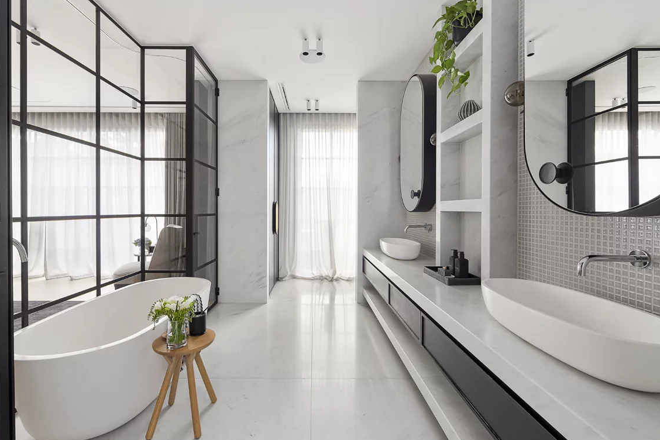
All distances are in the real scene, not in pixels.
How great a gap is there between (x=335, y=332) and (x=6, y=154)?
2429 millimetres

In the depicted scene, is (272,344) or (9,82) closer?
(9,82)

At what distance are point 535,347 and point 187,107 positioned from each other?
9.91 feet

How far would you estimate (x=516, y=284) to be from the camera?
130cm

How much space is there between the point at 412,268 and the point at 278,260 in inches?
110

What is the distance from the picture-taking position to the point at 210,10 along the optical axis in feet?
7.26

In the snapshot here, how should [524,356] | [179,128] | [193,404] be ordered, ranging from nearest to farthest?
1. [524,356]
2. [193,404]
3. [179,128]

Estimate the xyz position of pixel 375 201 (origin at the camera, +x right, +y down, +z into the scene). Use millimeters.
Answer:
(507, -213, 3529)

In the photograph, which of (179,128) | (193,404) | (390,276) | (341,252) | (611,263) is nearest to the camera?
(611,263)

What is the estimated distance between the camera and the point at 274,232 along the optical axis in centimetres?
418

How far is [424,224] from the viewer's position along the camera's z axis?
2880 millimetres

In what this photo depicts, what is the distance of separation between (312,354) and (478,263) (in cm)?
134

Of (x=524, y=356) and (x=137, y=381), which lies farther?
(x=137, y=381)

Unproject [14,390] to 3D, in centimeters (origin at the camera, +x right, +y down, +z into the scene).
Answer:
(-128, 69, 120)

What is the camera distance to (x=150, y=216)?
106 inches

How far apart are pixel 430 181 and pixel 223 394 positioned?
86.4 inches

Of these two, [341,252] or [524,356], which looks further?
[341,252]

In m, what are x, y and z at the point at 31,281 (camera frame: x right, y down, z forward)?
(-1.64, 0.34, 1.62)

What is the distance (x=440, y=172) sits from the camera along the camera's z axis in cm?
224

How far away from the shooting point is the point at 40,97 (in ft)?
5.33

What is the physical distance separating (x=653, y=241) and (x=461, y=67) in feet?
5.08

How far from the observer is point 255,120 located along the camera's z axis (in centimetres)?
348

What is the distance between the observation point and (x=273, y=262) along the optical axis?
13.9 feet
